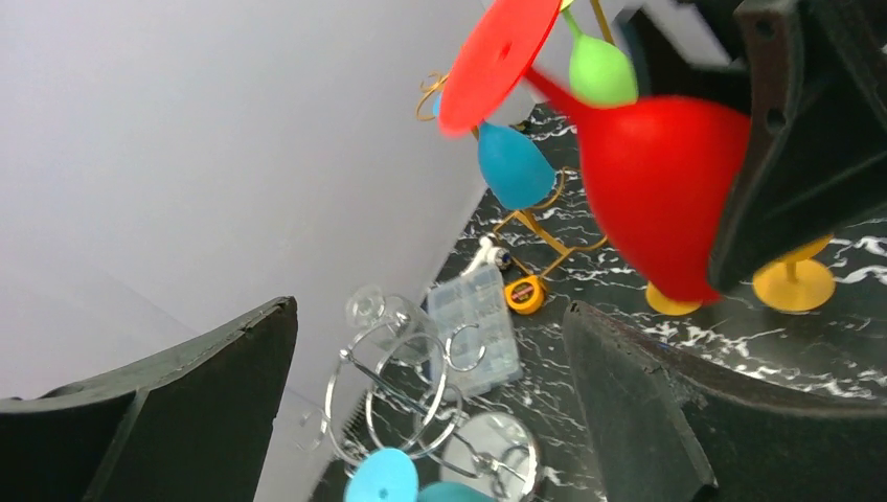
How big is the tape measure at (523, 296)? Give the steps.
Real size ≈ 6.1 cm
Edge pixels: (508, 305), (543, 287)
Apparent size = sqrt((543 - 508)^2 + (305 - 287)^2) = 39 px
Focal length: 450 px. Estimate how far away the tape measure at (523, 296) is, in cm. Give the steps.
Distance from the camera = focal length * real size / apparent size = 450 * 6.1 / 39 = 70.4 cm
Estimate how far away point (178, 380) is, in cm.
8.2
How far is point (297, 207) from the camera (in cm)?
67.8
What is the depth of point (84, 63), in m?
0.48
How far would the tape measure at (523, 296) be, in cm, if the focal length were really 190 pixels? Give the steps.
Distance from the camera = focal length * real size / apparent size = 190 * 6.1 / 39 = 29.7 cm
